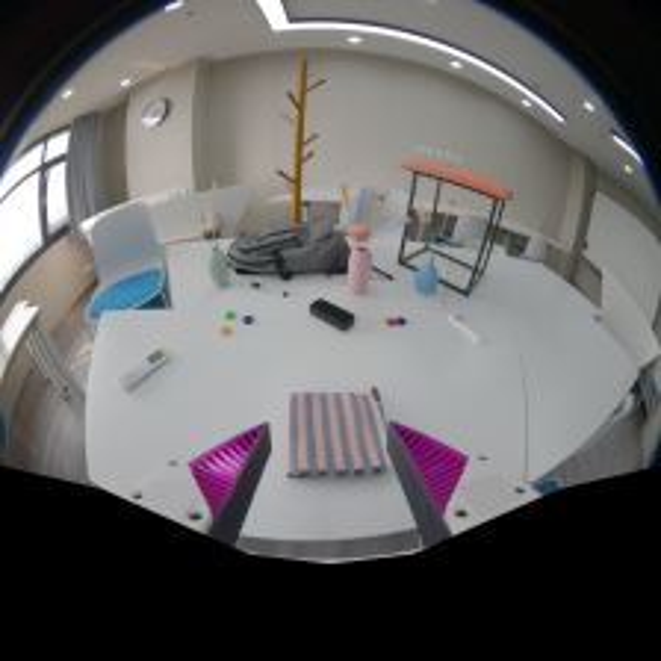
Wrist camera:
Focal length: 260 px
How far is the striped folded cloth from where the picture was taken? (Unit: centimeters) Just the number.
45.1

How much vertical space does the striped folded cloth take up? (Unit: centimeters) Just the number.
2.5

